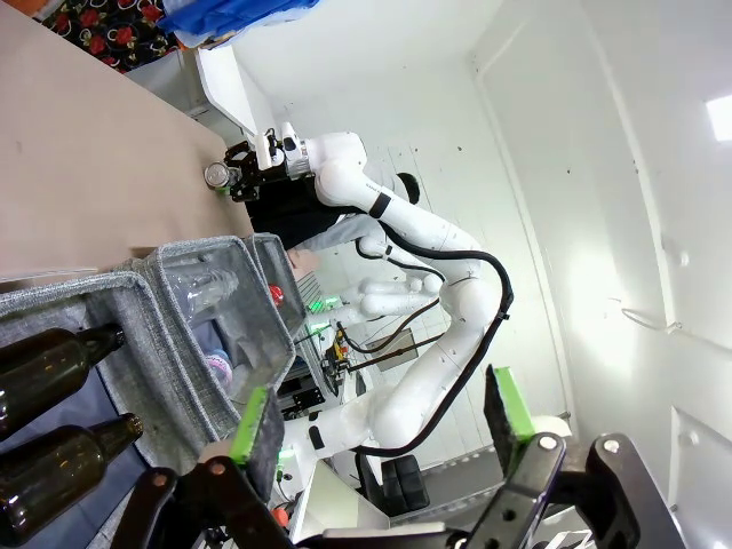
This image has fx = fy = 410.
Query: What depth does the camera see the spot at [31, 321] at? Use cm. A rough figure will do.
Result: approx. 26 centimetres
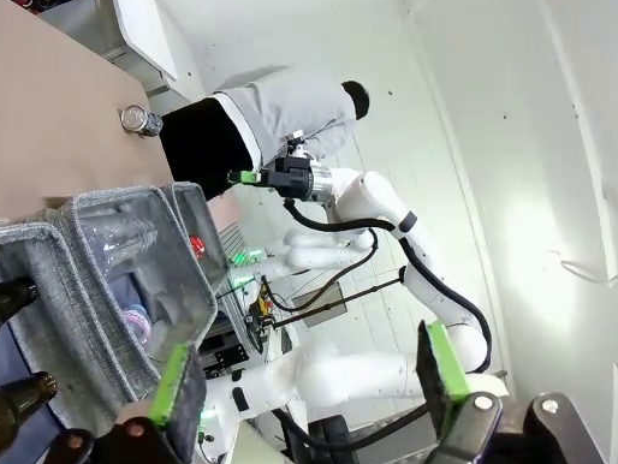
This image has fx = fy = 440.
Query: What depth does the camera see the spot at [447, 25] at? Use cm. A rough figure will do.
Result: approx. 337 centimetres
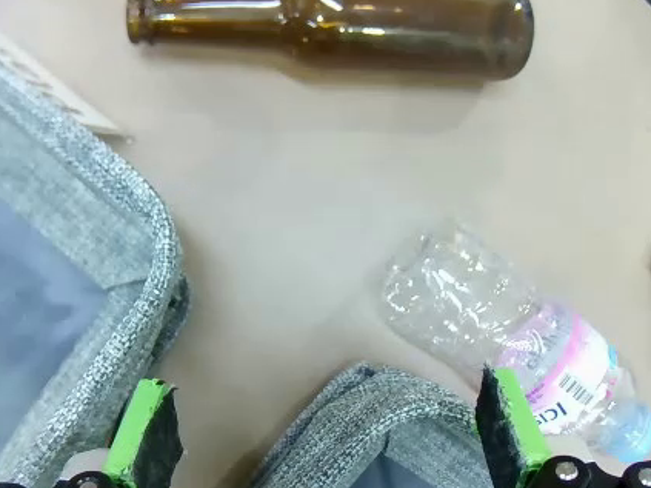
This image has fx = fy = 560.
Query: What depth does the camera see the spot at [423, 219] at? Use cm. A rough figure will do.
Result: approx. 28 centimetres
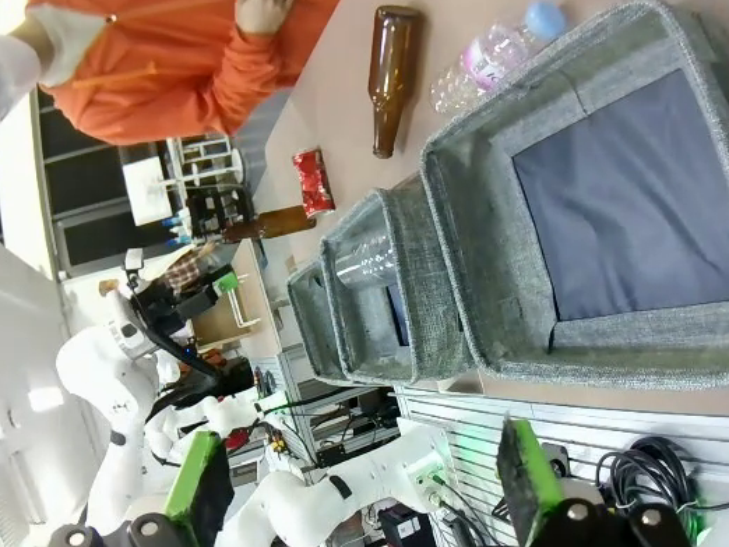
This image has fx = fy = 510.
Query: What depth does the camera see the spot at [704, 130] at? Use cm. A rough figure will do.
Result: approx. 27 centimetres
